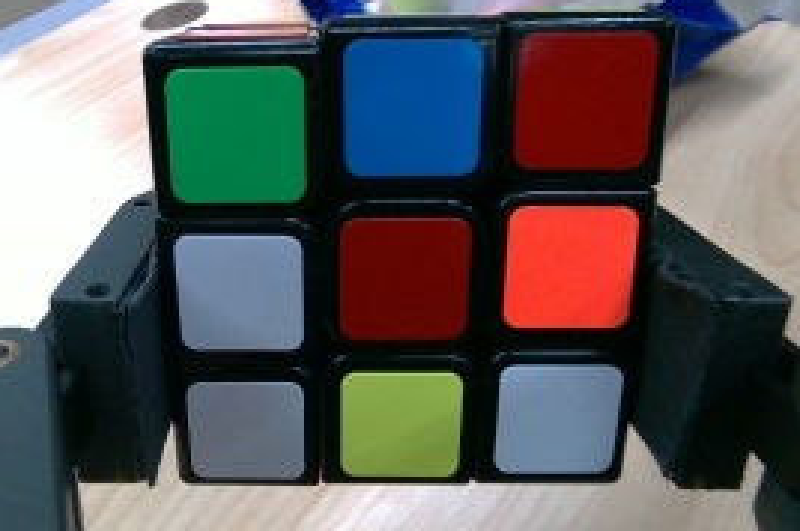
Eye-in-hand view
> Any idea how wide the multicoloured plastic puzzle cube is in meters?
0.062 m
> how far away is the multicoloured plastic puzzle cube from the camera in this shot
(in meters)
0.080 m
